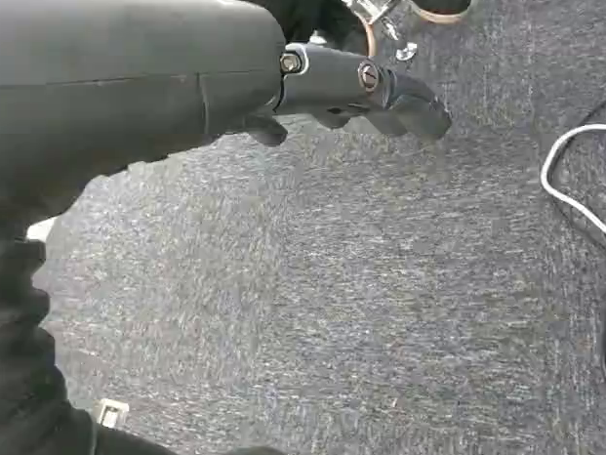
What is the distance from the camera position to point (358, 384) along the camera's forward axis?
23.24 inches

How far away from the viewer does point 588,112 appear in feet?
1.82

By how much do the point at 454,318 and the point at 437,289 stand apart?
1.89 inches

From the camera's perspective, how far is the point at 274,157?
0.91 meters

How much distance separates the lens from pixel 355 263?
677 mm

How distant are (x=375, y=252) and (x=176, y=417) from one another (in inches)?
18.34

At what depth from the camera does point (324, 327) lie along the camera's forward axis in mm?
662

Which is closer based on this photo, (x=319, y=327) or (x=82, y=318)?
(x=319, y=327)

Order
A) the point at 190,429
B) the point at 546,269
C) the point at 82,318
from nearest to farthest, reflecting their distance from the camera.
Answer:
1. the point at 546,269
2. the point at 190,429
3. the point at 82,318

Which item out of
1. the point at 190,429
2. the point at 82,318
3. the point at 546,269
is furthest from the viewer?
the point at 82,318

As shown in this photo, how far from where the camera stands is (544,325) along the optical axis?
480 millimetres

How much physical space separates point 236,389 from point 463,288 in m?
0.41

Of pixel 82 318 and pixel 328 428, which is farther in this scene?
pixel 82 318

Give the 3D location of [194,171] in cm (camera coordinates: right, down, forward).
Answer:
(-26.6, -13.9, 105.2)

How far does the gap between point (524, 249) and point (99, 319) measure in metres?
0.93

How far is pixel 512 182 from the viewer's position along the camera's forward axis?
578mm

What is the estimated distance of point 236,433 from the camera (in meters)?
0.68

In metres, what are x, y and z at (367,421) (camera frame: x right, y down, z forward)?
(0.088, 0.264, 0.561)

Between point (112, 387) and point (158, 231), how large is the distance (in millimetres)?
356

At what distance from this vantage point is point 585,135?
21.46 inches

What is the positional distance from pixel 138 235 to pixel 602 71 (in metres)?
1.01

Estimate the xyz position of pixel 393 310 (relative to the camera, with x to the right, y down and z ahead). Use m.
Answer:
(0.133, 0.121, 0.605)
